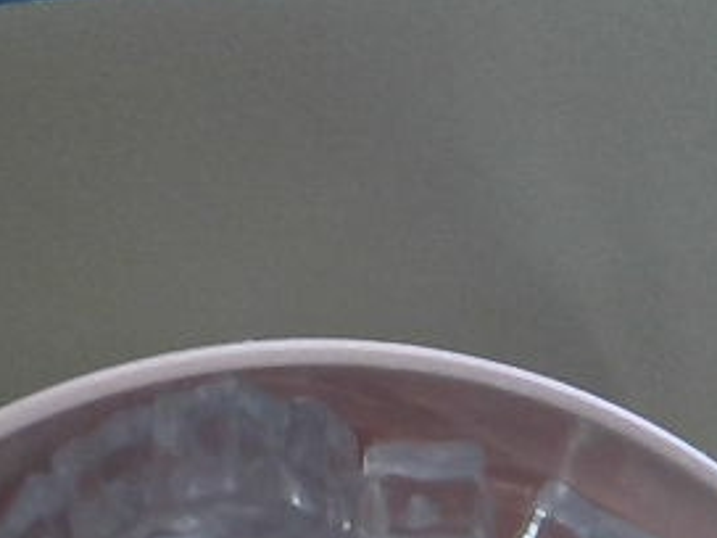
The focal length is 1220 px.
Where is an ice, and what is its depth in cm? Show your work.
Pixel: (425, 507)
Opposite edges: (359, 501), (488, 501)
Span in the image = 488 − 359 = 129 px
True span ≈ 2.3 cm
Depth = focal length × true span ÷ span in the image = 1220 × 2.3 ÷ 129 = 21.8 cm
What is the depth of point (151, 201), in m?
0.265
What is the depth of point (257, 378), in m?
0.192
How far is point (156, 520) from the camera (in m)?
0.209
